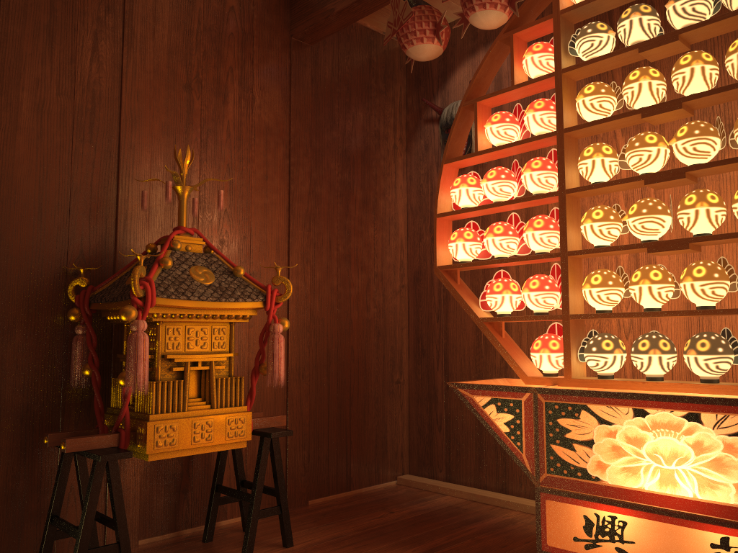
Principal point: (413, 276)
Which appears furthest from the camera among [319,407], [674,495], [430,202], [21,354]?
[430,202]

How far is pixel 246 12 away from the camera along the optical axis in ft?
9.84

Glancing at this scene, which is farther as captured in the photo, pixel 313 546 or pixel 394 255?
pixel 394 255

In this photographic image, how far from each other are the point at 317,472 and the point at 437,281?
117 centimetres

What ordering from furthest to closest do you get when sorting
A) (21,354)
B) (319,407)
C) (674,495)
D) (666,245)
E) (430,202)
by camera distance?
(430,202) > (319,407) > (21,354) > (666,245) > (674,495)

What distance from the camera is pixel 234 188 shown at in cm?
288

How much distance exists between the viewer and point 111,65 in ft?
8.30

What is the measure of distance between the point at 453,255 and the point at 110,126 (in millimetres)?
1451

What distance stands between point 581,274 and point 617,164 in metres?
0.40

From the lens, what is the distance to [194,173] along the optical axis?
9.03ft

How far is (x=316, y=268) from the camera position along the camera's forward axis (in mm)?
3186

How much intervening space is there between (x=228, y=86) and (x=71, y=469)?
1.72m

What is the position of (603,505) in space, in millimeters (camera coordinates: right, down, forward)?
(578, 699, 1939)

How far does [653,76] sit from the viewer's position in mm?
2057

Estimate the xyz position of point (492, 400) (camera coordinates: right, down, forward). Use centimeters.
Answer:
(28, 44, 225)

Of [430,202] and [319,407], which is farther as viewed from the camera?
[430,202]

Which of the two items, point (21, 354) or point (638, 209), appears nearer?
point (638, 209)

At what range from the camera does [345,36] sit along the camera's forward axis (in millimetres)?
3440

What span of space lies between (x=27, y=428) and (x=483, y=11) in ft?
7.10

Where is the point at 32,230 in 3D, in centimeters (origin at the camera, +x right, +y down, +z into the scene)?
(-137, -16, 228)

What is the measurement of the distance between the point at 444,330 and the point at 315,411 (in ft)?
2.65

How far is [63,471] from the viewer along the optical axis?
214cm

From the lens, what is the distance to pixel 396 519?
9.12ft
